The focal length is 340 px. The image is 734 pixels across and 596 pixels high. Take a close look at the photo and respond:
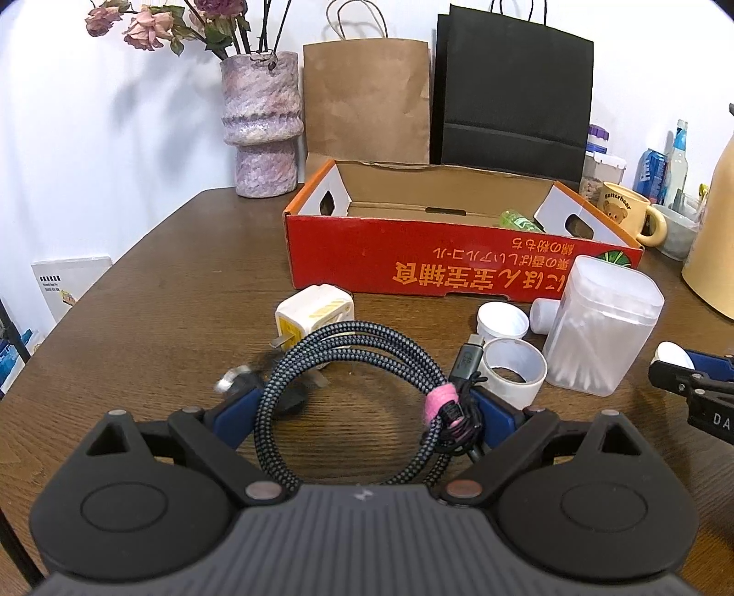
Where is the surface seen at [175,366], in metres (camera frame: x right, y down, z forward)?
(-0.138, 0.044, 0.219)

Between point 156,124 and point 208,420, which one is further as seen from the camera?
point 156,124

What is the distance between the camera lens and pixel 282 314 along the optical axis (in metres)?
0.207

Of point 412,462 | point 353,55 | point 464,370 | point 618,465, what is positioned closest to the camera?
point 618,465

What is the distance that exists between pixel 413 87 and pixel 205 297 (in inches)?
17.31

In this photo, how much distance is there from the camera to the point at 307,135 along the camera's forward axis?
526 millimetres

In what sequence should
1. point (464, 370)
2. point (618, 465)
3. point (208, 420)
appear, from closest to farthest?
1. point (618, 465)
2. point (208, 420)
3. point (464, 370)

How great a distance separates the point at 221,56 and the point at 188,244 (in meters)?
0.308

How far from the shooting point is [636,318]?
0.516 ft

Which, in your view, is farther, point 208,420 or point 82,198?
point 82,198

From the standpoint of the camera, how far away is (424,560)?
41 mm

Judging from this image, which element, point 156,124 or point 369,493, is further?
point 156,124

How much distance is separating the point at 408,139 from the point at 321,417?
462mm

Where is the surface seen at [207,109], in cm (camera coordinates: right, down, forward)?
(-30.4, -37.9, 52.7)

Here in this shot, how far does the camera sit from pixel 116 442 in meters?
0.072

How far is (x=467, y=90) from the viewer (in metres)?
0.418

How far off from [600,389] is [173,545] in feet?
0.821

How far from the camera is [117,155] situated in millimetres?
561

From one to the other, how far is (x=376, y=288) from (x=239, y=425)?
0.192 meters

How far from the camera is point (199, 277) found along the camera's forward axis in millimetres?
319

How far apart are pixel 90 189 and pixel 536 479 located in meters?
0.950

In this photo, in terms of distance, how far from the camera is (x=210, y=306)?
278 mm

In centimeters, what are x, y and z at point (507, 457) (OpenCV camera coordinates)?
(3.3, 3.6, 7.0)
